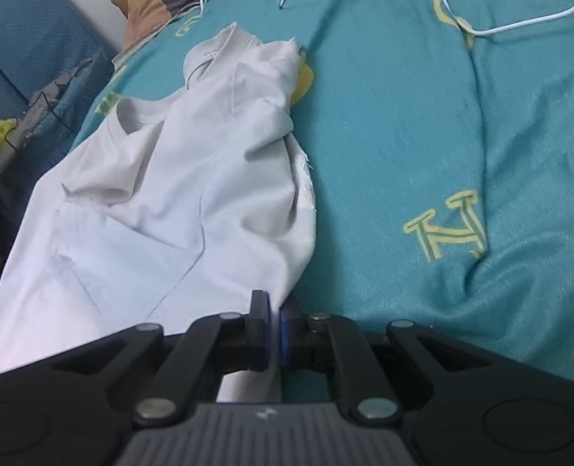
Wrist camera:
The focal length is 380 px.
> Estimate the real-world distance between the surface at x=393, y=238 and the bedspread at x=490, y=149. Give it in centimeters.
7.7cm.
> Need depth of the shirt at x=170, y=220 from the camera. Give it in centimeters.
23.2cm.
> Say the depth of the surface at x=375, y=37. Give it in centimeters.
28.3cm.
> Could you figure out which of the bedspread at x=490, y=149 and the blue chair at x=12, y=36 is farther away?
The blue chair.
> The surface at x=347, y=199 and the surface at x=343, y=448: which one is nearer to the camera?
The surface at x=343, y=448.
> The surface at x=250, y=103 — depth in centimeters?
23.5cm.
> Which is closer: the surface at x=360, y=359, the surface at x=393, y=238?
The surface at x=360, y=359.
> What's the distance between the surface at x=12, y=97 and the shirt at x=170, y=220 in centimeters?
126.5cm.
